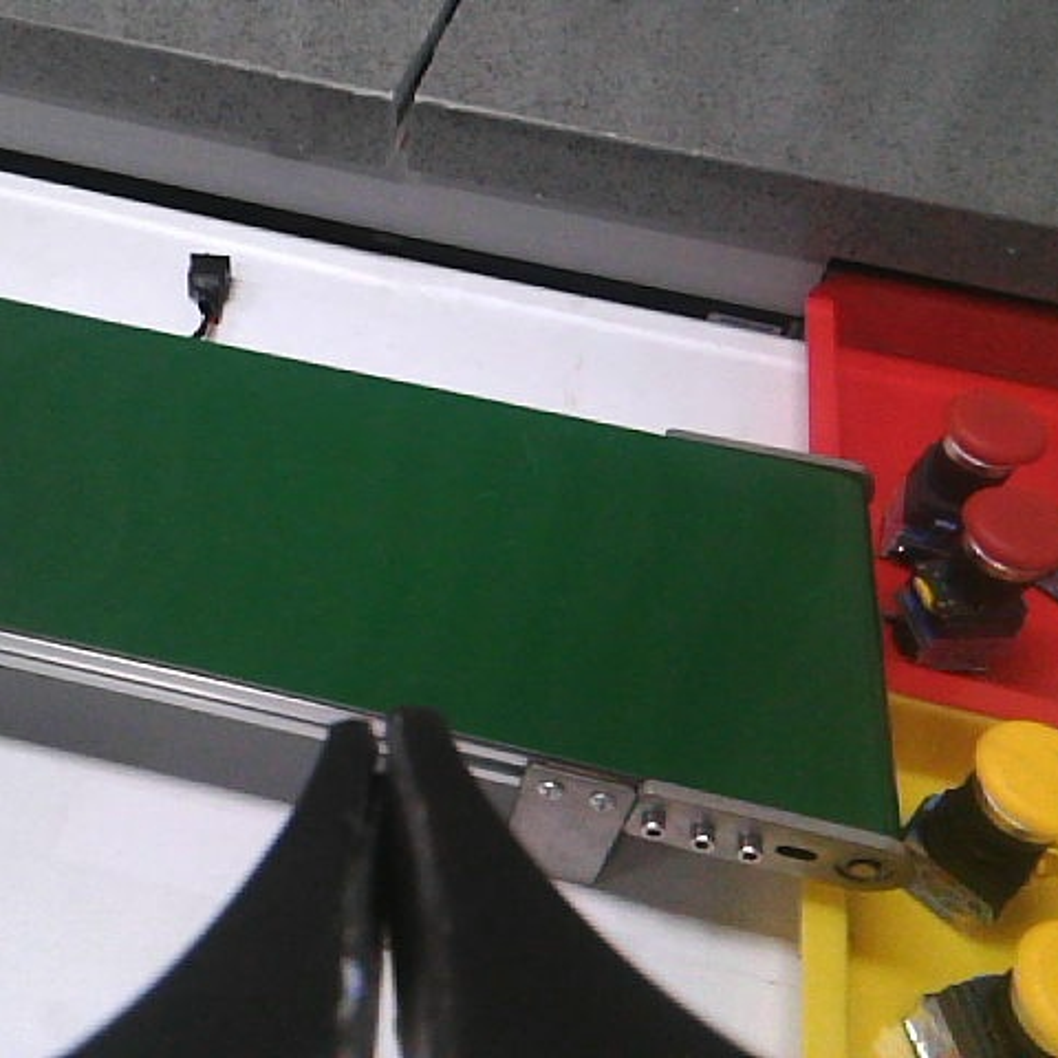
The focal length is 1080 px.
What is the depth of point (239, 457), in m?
0.393
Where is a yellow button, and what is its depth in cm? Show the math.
Position in the image: (1030, 765)
Opposite edges: (1032, 721), (1032, 838)
Span in pixels = 838 - 721 = 117 px
Real span ≈ 3.5 cm
Distance from the camera = focal length · real span / span in pixels = 1080 · 3.5 / 117 = 32.3 cm
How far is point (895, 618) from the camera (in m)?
0.445
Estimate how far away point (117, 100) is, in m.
0.561
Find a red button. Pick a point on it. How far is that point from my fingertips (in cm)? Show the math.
Where the fingertips would meet: pixel (406, 801), depth ≈ 11.7 cm
Red button: pixel (995, 428), depth ≈ 41.6 cm
Ahead = object depth - fingertip depth = 41.6 - 11.7 = 29.9 cm
Right of the fingertips ≈ 23.1 cm
Down from the fingertips ≈ -6.0 cm
Distance = √(ahead² + right² + down²) = √(29.9² + 23.1² + (-6.0)²) = 38.3 cm
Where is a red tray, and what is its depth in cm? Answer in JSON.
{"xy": [893, 347], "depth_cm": 55.3}
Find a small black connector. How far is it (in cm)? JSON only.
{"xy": [212, 281], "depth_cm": 55.0}
